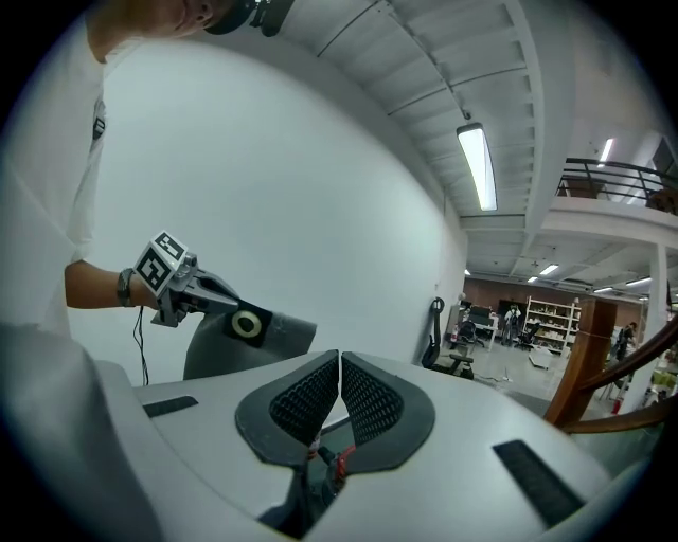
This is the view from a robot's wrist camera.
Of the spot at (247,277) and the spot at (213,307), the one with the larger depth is the spot at (247,277).
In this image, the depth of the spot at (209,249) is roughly 0.461 meters.
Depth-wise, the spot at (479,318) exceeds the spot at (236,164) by 3.328 meters.
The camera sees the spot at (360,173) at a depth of 0.846 meters.
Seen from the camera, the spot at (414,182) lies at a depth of 1.242 meters.
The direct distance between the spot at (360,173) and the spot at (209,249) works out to 0.852 meters.
